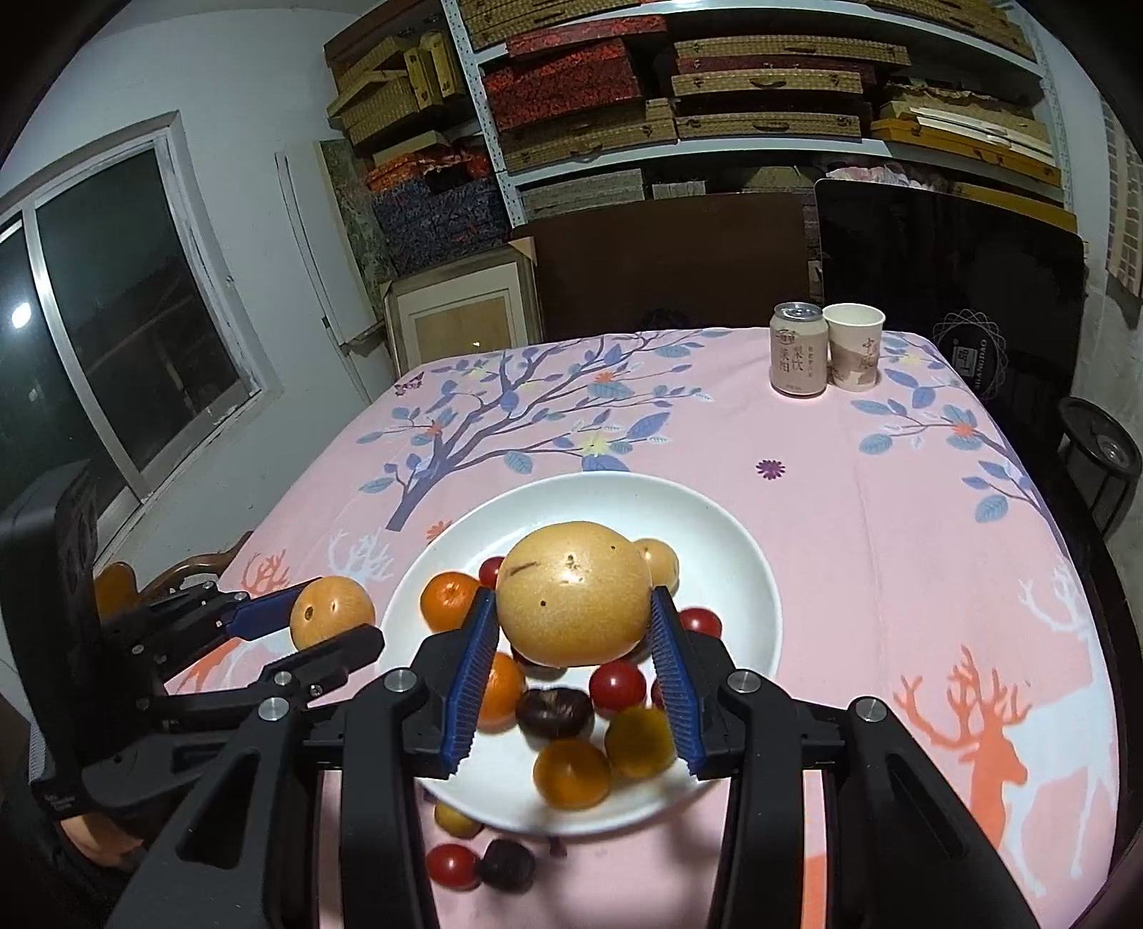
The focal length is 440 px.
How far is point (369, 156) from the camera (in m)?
1.260
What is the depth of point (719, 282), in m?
1.143
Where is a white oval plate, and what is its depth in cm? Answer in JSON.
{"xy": [724, 575], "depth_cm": 27.0}
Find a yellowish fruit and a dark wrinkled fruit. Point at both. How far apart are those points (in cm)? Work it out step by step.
Yellowish fruit: pixel (573, 585), depth ≈ 10.3 cm
Dark wrinkled fruit: pixel (557, 711), depth ≈ 20.5 cm
Offset across the image ≈ 9.2 cm
Depth offset = 20.5 - 10.3 = 10.2 cm
Total distance = √(offset across the image² + depth offset²) = √(9.2² + 10.2²) = 13.7 cm
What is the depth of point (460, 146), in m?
1.471
